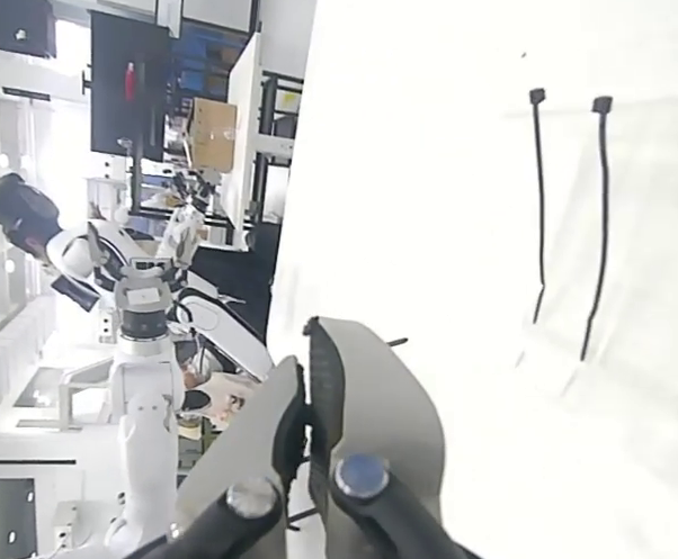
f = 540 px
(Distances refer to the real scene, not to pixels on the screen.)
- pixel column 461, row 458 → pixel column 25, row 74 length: 6.57 m
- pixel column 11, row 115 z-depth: 5.62 m
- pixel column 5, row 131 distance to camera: 5.65 m
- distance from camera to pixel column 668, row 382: 0.17 m
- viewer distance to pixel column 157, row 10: 5.15 m
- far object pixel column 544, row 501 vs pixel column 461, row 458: Pixel column 461, row 458
